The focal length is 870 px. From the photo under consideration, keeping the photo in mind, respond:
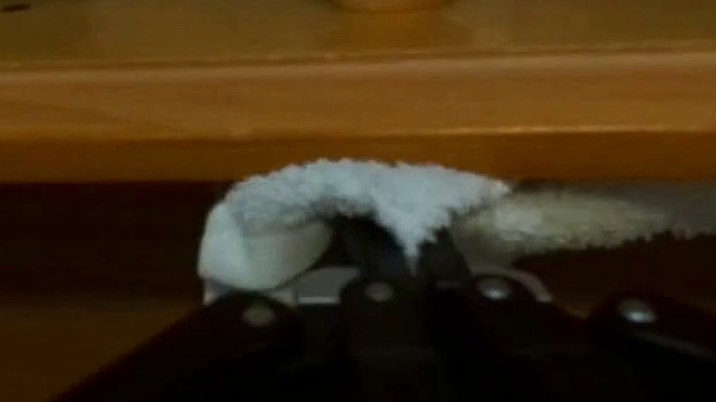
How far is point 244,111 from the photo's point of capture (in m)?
0.175

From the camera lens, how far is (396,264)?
147mm

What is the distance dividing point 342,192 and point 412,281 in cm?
2.3

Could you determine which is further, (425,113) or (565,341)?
(425,113)

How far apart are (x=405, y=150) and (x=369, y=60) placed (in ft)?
0.090

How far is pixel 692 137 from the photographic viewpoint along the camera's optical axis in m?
0.168

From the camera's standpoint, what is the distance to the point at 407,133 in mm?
169

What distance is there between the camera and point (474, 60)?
18.6cm

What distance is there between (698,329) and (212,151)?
9.1 cm

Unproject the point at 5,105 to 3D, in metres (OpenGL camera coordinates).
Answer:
(-0.076, 0.021, -0.179)

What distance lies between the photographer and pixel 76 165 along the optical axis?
173mm

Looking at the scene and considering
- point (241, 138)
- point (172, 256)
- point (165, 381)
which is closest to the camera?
point (165, 381)

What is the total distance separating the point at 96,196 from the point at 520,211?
0.221 meters

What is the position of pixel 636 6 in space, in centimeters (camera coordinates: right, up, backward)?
(6.6, 4.7, -21.5)

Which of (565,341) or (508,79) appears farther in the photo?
(508,79)

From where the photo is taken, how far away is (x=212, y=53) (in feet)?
0.638

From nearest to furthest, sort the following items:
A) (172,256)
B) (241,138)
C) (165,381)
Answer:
1. (165,381)
2. (241,138)
3. (172,256)

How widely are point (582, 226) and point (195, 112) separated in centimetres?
8.0

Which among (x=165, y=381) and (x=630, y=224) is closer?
(x=165, y=381)

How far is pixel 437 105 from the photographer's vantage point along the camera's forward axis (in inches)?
6.88

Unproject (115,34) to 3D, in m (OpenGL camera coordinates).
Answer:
(-0.062, 0.042, -0.212)

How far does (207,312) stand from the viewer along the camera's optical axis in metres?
0.122

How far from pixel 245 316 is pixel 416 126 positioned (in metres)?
0.065
